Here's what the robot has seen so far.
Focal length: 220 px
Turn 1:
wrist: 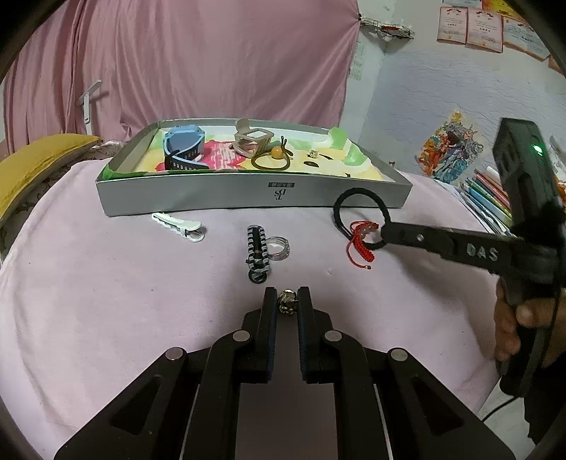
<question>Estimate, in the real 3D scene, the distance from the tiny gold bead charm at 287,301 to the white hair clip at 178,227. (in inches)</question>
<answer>4.0</answer>
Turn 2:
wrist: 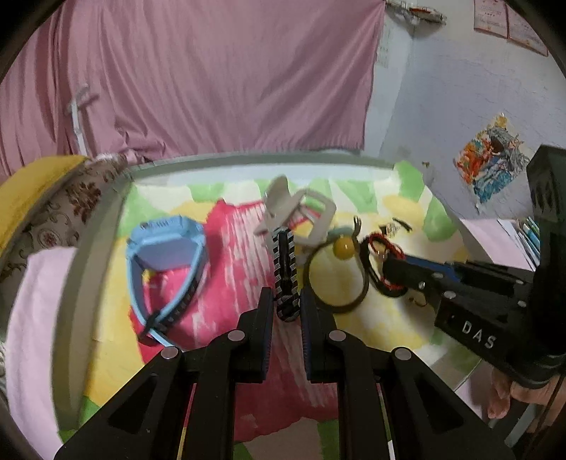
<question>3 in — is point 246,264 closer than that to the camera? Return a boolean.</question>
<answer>False</answer>
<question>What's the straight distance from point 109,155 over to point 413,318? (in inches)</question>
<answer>37.5</answer>
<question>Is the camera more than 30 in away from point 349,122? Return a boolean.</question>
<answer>True</answer>
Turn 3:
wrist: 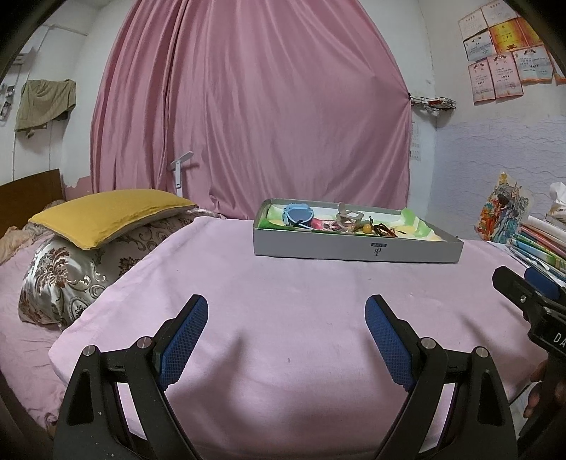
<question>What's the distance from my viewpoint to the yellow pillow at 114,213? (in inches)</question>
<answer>17.8</answer>
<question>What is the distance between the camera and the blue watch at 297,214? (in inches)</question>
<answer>15.4</answer>
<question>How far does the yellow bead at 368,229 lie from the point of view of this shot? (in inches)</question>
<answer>15.4</answer>
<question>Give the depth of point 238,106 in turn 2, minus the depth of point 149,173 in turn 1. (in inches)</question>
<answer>28.7</answer>
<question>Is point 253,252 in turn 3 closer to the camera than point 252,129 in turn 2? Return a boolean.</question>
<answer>True</answer>
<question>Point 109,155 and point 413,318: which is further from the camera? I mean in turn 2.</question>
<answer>point 109,155</answer>
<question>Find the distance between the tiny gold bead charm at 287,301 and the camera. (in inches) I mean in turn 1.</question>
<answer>5.0</answer>
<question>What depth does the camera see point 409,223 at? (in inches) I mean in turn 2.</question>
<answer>8.6</answer>
